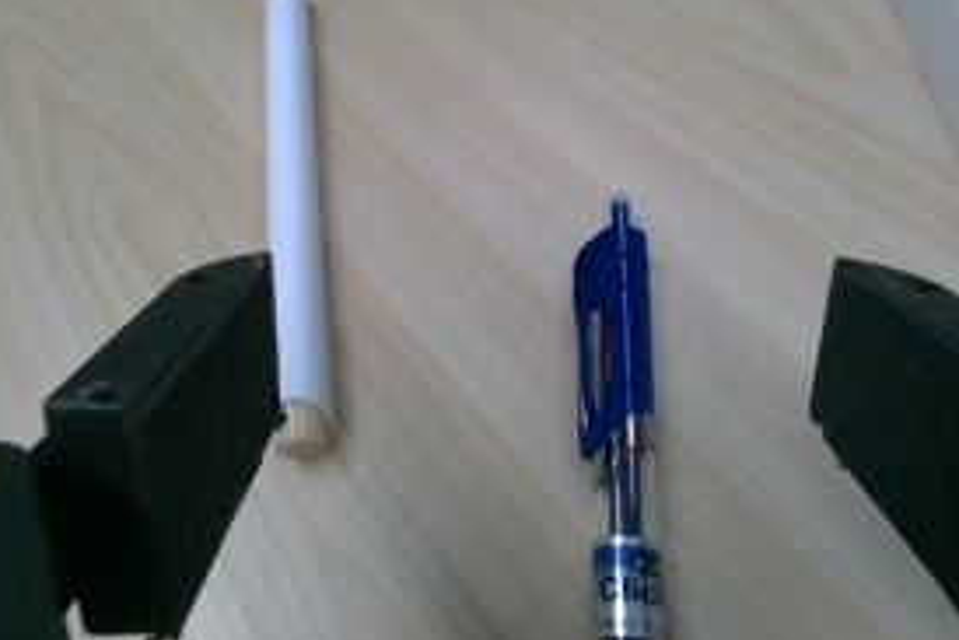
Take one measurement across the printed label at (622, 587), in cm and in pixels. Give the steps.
Physical span ≈ 1.1 cm
Edge pixels: (593, 587), (659, 587)
Span in the image = 659 − 593 = 66 px
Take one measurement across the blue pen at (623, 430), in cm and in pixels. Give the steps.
Physical span ≈ 1.3 cm
Edge pixels: (579, 432), (649, 429)
Span in the image = √((649 − 579)² + (432 − 429)²) = 70 px
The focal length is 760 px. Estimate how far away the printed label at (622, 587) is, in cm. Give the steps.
Distance = focal length × physical span ÷ span in the image = 760 × 1.1 ÷ 66 = 12.7 cm
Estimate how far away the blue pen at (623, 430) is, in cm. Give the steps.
Distance = focal length × physical span ÷ span in the image = 760 × 1.3 ÷ 70 = 14.1 cm
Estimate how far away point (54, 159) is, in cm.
20.8
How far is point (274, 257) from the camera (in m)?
0.172
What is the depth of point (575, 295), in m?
0.164
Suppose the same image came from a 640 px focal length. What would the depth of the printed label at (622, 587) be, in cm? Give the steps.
Distance = focal length × physical span ÷ span in the image = 640 × 1.1 ÷ 66 = 10.7 cm
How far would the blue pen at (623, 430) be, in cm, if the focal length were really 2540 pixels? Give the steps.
Distance = focal length × physical span ÷ span in the image = 2540 × 1.3 ÷ 70 = 47.2 cm
